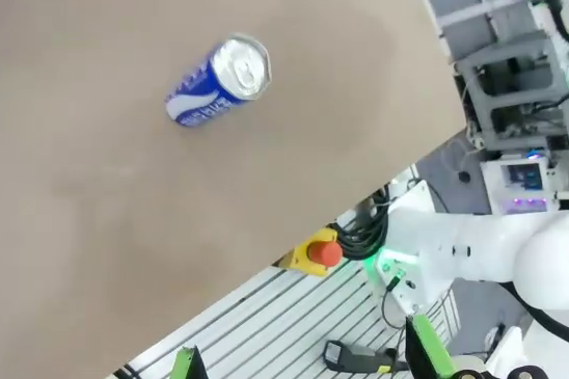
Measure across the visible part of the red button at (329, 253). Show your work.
Real size ≈ 5.1 cm
Opposite edges: (307, 253), (342, 253)
Apparent size = 342 - 307 = 35 px
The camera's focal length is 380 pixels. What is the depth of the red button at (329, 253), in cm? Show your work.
Depth = focal length * real size / apparent size = 380 * 5.1 / 35 = 55.4 cm
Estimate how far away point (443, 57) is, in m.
0.649
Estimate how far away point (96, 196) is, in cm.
34.1
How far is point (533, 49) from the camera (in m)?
1.813
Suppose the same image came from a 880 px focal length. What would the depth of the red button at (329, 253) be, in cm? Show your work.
Depth = focal length * real size / apparent size = 880 * 5.1 / 35 = 128.2 cm
